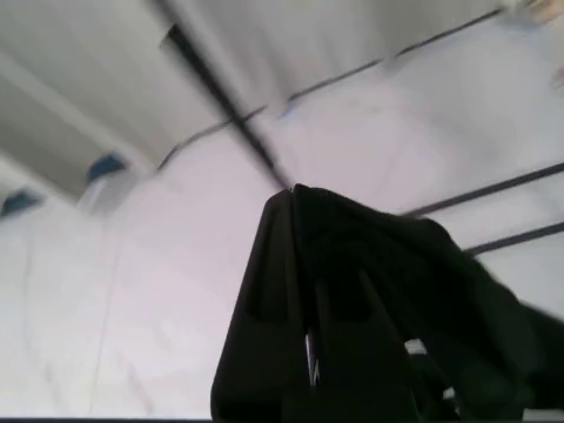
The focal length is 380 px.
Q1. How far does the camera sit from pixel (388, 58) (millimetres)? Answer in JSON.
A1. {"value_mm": 1209}

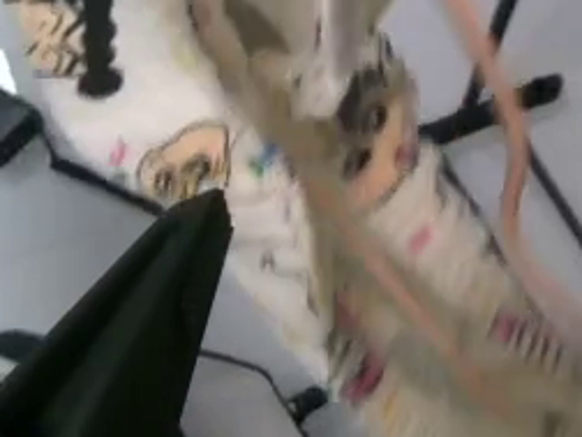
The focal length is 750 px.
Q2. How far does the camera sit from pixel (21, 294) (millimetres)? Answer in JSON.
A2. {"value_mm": 1118}

